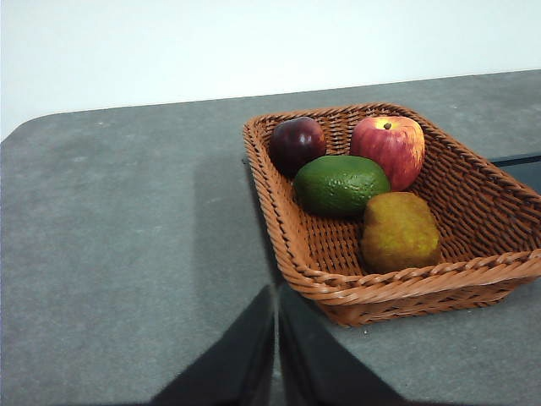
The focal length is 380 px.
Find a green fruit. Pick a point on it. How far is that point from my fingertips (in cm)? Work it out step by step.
Where the fingertips would meet: pixel (280, 295), depth ≈ 12.3 cm
Green fruit: pixel (335, 185), depth ≈ 31.8 cm
Ahead = object depth - fingertip depth = 31.8 - 12.3 = 19.5 cm
Right of the fingertips ≈ 4.7 cm
Down from the fingertips ≈ -4.5 cm
Straight-line distance = √(ahead² + right² + down²) = √(19.5² + 4.7² + (-4.5)²) = 20.6 cm
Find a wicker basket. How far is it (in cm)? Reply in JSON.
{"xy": [487, 213], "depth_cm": 30.4}
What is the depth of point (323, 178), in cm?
32.3
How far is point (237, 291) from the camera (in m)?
0.291
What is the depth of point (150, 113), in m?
0.646
